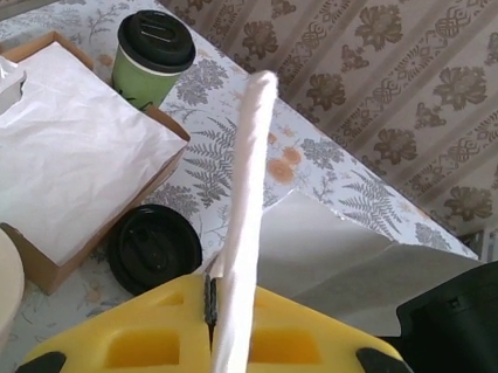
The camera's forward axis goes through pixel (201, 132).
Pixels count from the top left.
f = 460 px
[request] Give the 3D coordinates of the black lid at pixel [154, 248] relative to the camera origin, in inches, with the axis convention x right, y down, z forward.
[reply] (-1.8, 4.4, 17.5)
